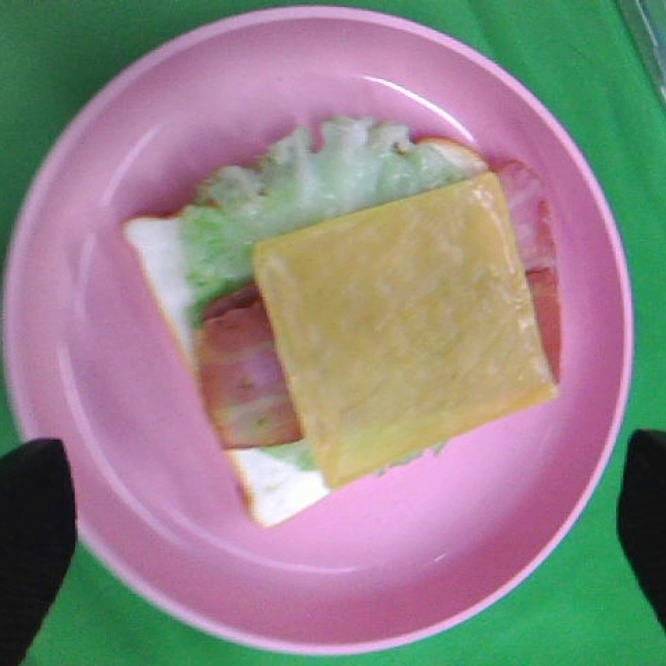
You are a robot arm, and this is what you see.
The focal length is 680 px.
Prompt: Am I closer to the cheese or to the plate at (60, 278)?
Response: The cheese

